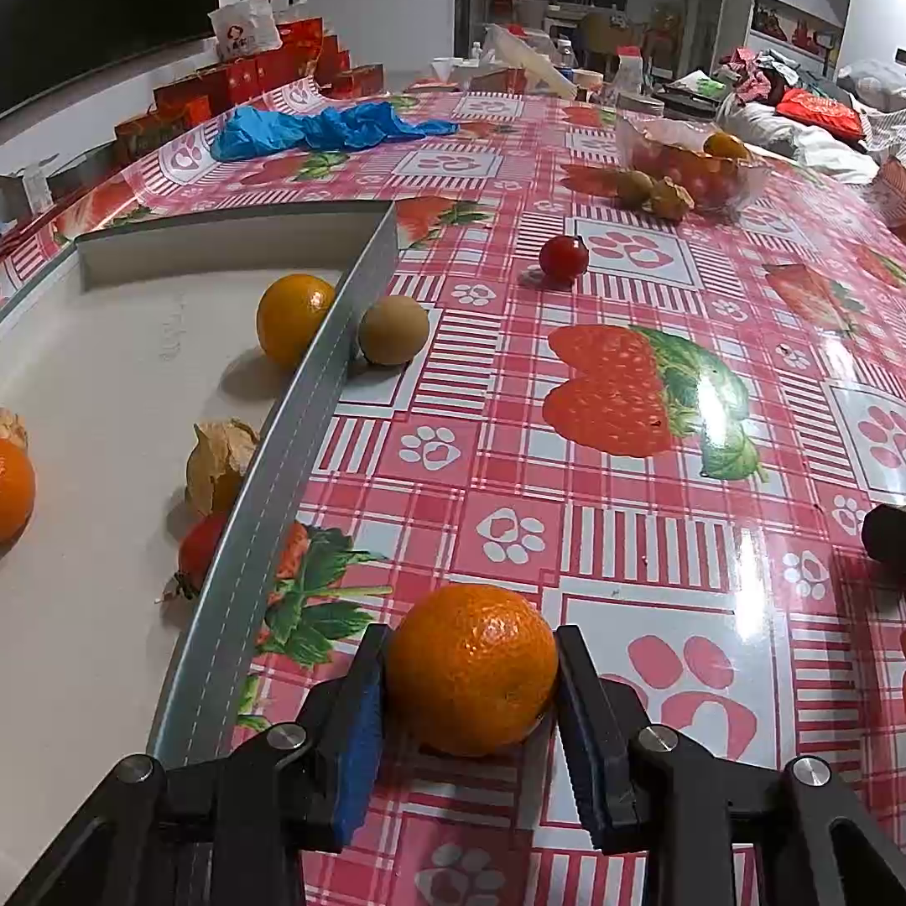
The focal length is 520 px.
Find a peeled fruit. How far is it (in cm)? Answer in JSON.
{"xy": [395, 325], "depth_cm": 17.4}
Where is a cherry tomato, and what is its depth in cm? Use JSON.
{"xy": [563, 257], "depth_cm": 21.8}
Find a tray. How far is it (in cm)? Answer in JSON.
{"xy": [130, 341], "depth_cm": 19.8}
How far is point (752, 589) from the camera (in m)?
0.14
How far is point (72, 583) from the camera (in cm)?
12.9
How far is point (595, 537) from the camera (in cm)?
15.0
